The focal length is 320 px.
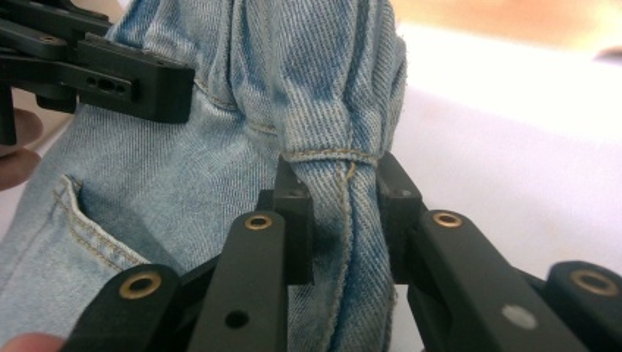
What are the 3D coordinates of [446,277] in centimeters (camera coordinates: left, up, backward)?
(-2.7, -2.0, -6.2)

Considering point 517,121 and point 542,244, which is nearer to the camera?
point 542,244

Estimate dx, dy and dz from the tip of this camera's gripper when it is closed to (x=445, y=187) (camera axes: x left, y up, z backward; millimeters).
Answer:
(-63, 3, -58)

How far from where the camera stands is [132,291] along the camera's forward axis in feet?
0.19

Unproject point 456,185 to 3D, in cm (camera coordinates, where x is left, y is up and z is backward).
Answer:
(-7.8, -0.5, -16.9)

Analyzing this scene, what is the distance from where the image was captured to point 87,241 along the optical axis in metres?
0.12

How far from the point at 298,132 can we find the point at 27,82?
0.320 ft

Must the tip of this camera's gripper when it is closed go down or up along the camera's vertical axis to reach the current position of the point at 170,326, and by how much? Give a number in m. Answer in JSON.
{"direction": "down", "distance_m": 0.019}

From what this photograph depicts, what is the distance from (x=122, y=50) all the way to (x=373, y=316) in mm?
109

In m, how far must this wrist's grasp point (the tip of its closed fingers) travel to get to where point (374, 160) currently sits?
0.03

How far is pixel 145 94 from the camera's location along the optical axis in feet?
0.34

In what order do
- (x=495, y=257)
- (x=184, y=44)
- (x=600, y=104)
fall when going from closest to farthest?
(x=495, y=257) → (x=184, y=44) → (x=600, y=104)

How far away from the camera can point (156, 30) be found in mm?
114

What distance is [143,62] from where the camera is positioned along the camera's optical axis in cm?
9.9

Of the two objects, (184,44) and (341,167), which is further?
(184,44)

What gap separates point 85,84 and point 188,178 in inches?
1.81

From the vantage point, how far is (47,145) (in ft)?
0.91

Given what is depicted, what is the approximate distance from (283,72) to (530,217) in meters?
0.14

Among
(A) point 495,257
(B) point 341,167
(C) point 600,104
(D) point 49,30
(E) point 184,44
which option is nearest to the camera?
(A) point 495,257

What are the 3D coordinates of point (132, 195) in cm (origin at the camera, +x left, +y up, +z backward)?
(7.3, -0.8, -13.1)

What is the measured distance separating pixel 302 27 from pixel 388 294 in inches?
2.85

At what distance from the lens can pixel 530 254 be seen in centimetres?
14.3

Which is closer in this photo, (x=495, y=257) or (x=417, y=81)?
(x=495, y=257)

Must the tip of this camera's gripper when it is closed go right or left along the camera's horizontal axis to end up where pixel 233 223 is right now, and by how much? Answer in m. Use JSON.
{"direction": "left", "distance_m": 0.027}

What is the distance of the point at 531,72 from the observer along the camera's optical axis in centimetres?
19.7

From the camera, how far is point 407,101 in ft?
0.68

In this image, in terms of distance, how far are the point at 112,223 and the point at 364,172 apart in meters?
0.11
